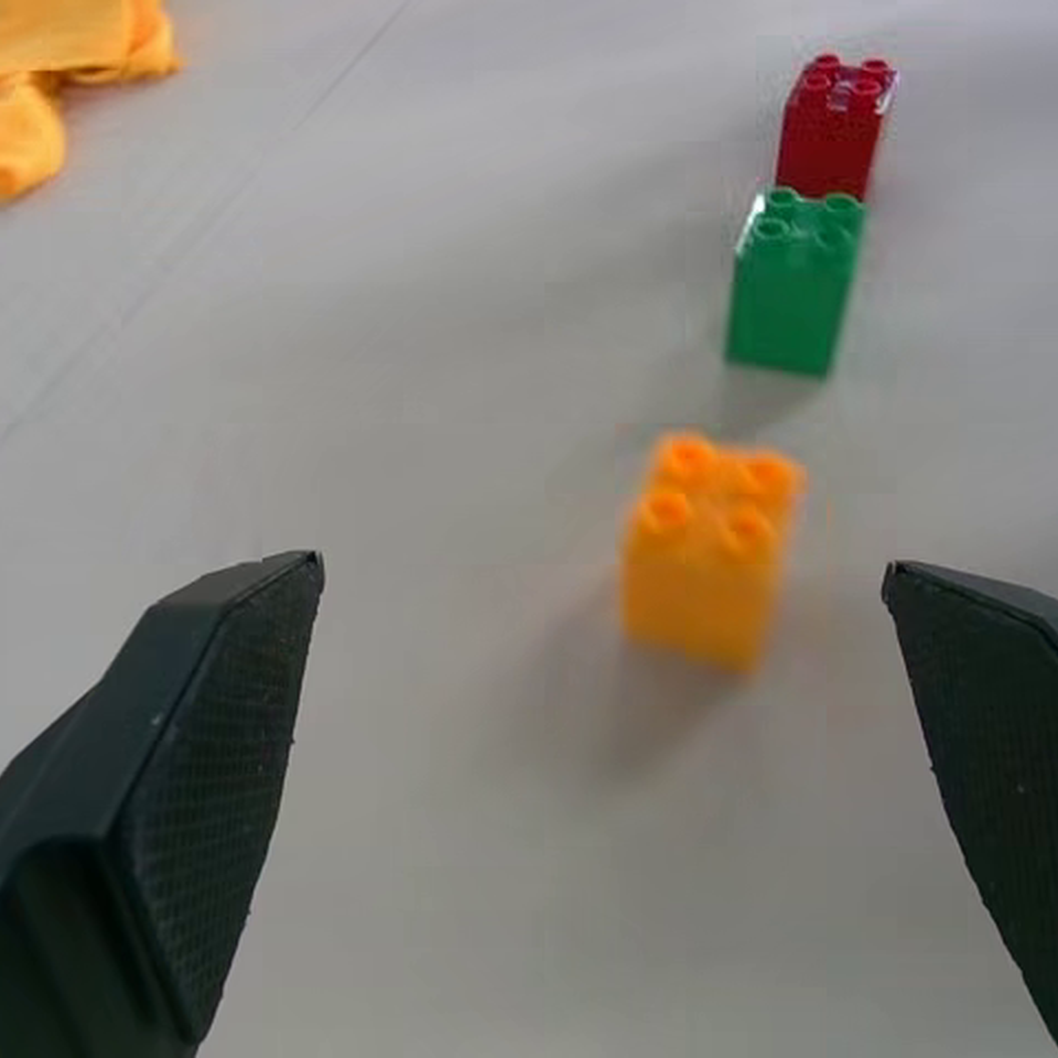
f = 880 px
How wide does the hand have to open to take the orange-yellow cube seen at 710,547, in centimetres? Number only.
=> 3.2
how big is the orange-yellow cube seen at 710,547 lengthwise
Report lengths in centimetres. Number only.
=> 4.7
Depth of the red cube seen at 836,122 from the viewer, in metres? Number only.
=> 0.259
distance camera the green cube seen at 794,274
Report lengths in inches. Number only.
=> 8.7
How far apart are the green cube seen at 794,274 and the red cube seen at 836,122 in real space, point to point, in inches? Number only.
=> 2.8
